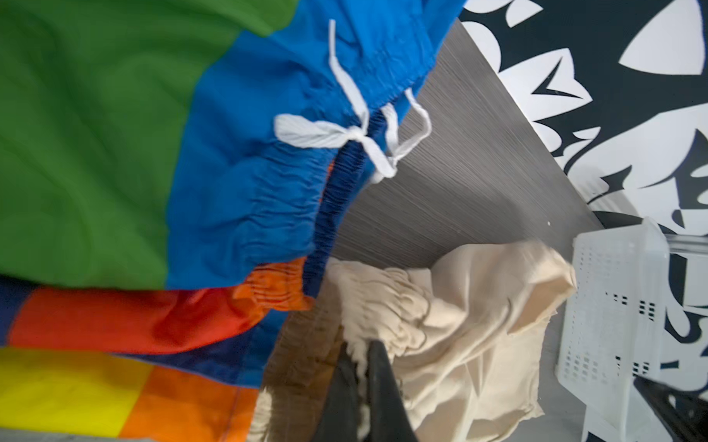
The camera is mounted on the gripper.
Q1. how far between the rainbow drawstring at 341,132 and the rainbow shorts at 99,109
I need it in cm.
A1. It's about 9 cm.

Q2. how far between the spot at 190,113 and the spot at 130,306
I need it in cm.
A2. It's about 7 cm.

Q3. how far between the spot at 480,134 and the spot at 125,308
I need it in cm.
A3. It's about 37 cm.

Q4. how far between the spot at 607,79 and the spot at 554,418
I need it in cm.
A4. It's about 58 cm.

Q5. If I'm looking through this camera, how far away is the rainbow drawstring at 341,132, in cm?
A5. The rainbow drawstring at 341,132 sits about 12 cm away.

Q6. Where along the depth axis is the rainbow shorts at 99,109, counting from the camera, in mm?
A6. Roughly 81 mm.

